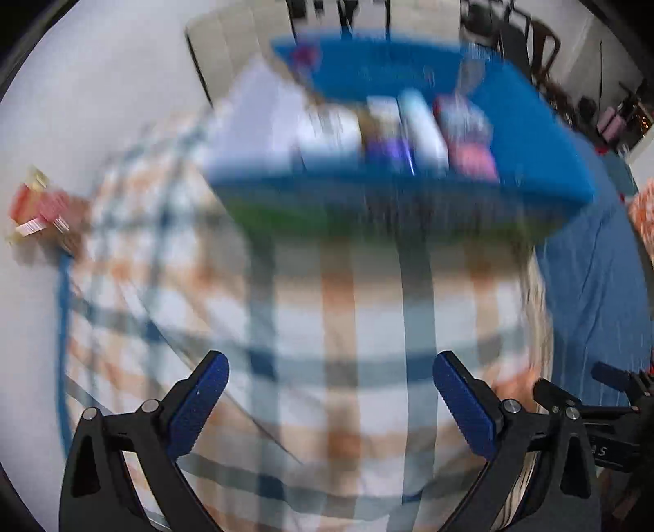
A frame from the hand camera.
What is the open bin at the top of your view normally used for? Storing and carrying items
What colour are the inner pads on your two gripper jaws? Dark blue
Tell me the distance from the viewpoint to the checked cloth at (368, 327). Around 20.9 cm.
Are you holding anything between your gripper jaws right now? No, there is nothing gripped between my jaws.
